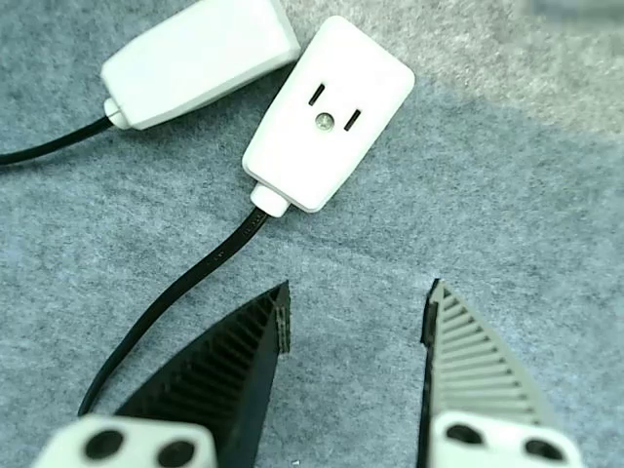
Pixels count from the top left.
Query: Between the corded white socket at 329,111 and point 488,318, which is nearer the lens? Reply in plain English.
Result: Looking at point 488,318 and the corded white socket at 329,111, the camera sits closer to the corded white socket at 329,111.
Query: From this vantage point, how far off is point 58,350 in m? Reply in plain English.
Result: From the viewpoint of this photo, point 58,350 is 0.183 meters away.
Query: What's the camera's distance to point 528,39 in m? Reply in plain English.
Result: Relative to the camera, point 528,39 sits at a depth of 0.137 meters.
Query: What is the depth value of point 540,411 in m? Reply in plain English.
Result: The camera is separated from point 540,411 by 0.081 meters.
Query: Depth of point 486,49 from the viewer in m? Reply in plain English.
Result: Relative to the camera, point 486,49 sits at a depth of 0.139 meters.
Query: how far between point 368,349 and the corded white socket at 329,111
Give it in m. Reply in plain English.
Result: The segment joining point 368,349 and the corded white socket at 329,111 has a length of 0.098 meters.
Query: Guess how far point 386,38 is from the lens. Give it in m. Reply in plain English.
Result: Point 386,38 has a depth from the camera of 0.139 meters.
